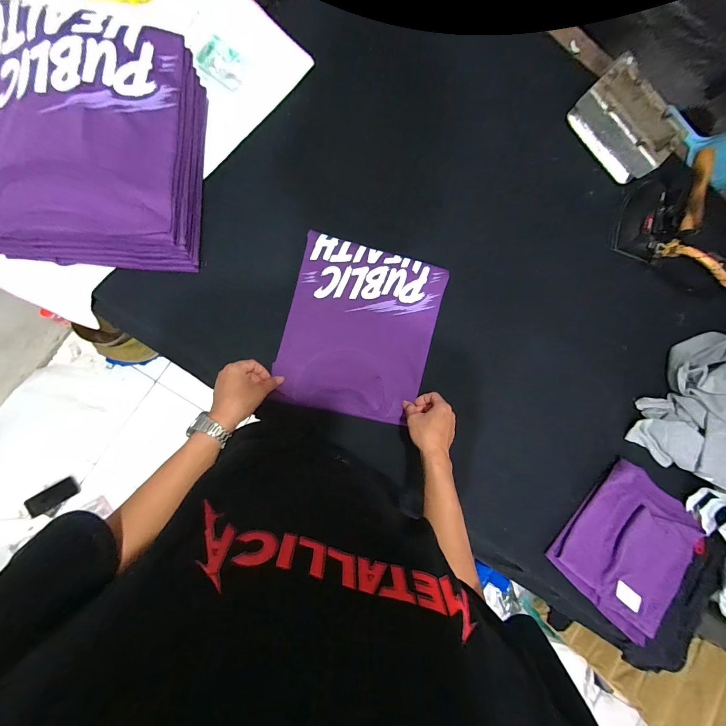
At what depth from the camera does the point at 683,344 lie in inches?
29.09

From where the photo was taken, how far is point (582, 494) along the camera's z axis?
69.1cm

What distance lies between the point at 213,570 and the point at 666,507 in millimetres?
903

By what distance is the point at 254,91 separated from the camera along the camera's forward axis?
1.993 feet

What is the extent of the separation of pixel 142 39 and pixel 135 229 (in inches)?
10.73

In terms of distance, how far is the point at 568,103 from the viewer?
724 millimetres

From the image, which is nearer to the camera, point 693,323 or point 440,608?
point 440,608

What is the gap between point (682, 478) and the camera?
27.55 inches

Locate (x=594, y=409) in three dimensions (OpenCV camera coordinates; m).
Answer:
(0.528, 0.106, 0.735)

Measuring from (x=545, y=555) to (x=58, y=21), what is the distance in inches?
46.44

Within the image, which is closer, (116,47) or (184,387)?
(116,47)

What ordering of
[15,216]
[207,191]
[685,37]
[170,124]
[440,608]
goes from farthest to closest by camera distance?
[685,37], [207,191], [170,124], [15,216], [440,608]

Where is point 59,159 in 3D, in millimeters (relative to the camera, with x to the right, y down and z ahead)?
(-410, -276, 436)

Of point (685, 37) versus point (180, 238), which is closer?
point (180, 238)

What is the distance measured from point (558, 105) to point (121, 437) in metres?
1.734

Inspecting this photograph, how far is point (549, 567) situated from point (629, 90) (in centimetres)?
100.9

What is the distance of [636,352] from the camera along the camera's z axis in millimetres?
739

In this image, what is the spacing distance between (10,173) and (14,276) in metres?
0.314

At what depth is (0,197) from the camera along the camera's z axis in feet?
1.373

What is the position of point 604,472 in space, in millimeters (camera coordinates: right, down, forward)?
(514, 234, 685)

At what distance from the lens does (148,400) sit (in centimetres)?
128.5

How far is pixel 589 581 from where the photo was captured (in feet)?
2.139

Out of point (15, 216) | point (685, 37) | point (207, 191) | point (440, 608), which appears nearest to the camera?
point (440, 608)
